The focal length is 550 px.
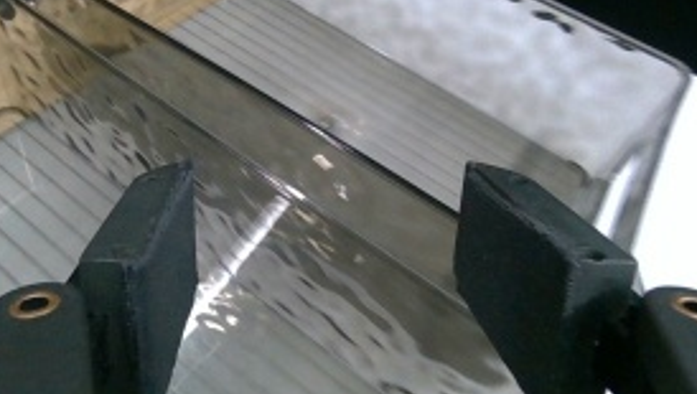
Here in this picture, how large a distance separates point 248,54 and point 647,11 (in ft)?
1.55

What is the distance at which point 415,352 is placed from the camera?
0.615 ft

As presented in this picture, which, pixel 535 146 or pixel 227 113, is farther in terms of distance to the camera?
pixel 535 146

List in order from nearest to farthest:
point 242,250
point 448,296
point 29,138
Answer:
point 448,296 → point 242,250 → point 29,138

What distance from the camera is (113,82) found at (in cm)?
18.9

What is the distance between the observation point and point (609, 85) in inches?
11.13

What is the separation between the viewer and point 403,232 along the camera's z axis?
0.18 metres

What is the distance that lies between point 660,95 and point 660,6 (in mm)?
387

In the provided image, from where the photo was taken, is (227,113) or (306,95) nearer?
(227,113)

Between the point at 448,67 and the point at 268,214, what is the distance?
179mm

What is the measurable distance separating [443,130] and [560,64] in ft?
0.22

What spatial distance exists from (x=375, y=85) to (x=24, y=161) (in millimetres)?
190

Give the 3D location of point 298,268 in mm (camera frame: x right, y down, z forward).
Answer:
(-18, 25, 198)

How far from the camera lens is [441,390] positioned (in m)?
0.19

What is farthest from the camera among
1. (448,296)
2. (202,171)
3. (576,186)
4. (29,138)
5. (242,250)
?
(576,186)

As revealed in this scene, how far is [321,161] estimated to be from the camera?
0.19 m

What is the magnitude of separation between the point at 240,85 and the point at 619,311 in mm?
146

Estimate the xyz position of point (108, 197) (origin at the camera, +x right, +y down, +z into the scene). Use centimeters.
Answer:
(-10.7, 0.0, 23.5)

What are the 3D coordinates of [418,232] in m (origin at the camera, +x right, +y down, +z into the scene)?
(0.022, 0.011, 0.183)

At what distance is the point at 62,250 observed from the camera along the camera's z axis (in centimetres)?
21.5

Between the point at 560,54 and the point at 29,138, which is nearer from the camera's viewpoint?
the point at 29,138

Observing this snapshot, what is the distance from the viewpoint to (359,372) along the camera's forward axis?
0.22 meters

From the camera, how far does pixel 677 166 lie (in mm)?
334
